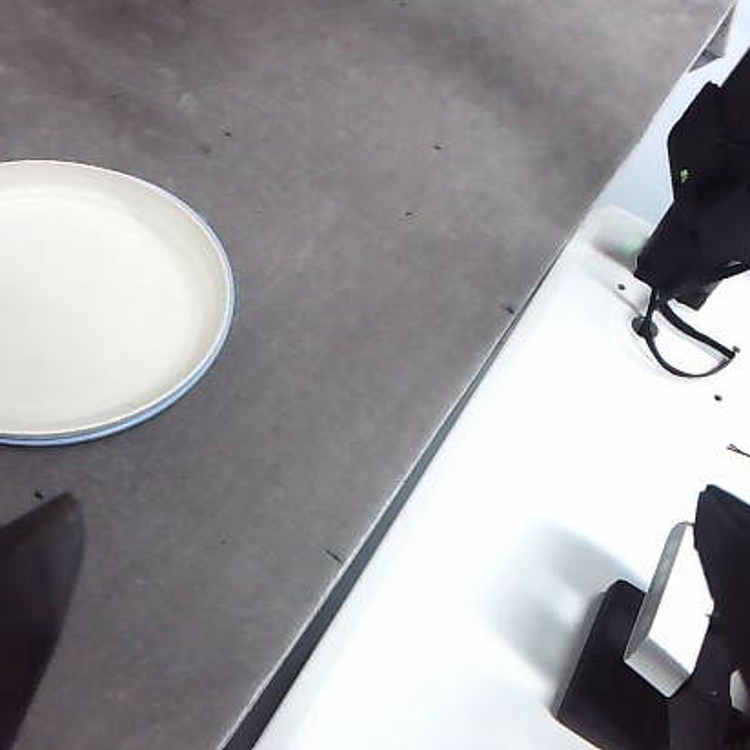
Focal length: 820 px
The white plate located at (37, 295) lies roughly 439 mm from the fingertips.
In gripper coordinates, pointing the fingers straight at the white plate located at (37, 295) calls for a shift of 216 mm left and 95 mm down.
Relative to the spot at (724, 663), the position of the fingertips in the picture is higher.
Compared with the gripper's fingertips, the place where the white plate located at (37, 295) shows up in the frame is higher.
